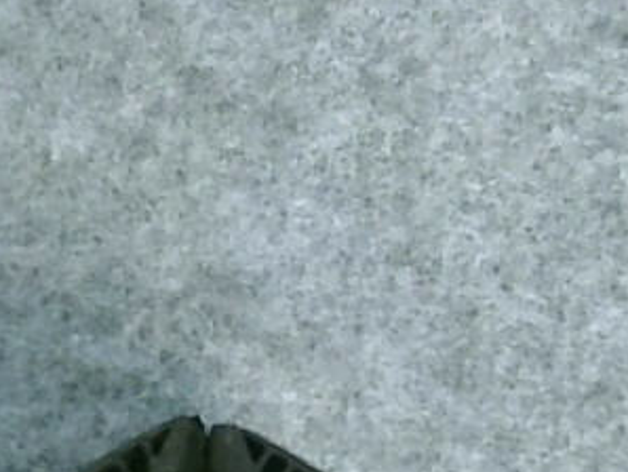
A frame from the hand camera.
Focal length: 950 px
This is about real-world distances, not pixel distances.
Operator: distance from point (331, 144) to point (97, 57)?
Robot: 0.037m
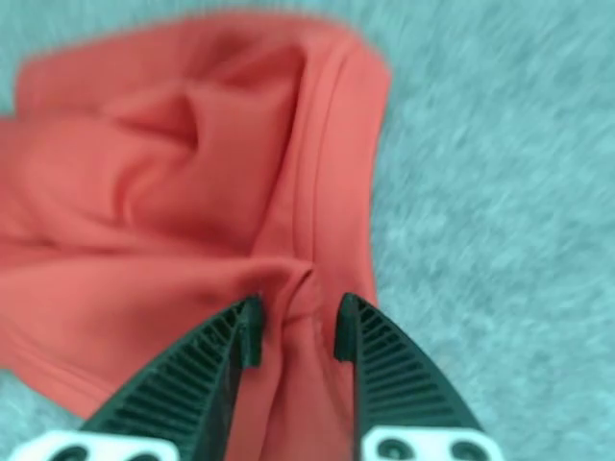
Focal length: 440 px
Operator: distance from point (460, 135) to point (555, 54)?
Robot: 0.043m
